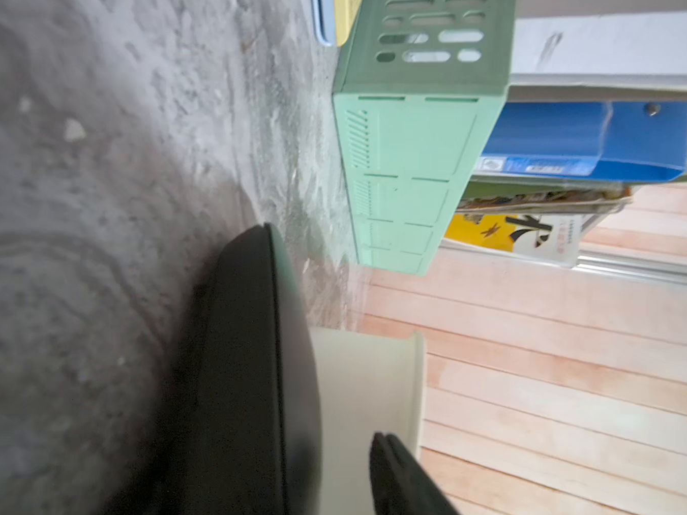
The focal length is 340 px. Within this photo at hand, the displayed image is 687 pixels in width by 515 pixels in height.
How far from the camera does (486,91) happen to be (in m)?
0.179

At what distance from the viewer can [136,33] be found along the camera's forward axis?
0.190ft

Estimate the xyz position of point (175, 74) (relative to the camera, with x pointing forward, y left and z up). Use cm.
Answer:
(7.0, 3.7, 3.8)

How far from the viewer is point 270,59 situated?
0.117 m

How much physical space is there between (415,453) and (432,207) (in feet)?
0.663

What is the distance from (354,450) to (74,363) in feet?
0.334

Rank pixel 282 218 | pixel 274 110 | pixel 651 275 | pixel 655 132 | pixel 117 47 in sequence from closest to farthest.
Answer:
pixel 117 47 < pixel 274 110 < pixel 282 218 < pixel 655 132 < pixel 651 275

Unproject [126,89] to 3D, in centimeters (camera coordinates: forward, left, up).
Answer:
(5.7, 4.0, 2.9)

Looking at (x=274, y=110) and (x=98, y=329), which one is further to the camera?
(x=274, y=110)

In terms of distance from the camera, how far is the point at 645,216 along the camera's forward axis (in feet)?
2.910

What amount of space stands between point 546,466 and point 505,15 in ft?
2.715

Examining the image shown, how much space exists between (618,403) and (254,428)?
3.162ft

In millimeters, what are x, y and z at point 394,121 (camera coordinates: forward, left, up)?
(201, -27, 72)

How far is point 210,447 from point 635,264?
1032 mm

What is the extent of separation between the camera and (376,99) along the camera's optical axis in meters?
0.188

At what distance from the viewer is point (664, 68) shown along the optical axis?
0.210 m

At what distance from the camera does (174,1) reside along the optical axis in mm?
67

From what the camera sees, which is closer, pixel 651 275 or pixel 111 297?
pixel 111 297

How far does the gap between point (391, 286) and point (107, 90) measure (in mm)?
847

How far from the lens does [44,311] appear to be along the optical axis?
47 mm

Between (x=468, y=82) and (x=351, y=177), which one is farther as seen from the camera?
(x=351, y=177)

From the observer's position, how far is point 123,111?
0.188 feet

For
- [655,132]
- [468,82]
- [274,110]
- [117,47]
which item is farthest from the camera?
[655,132]
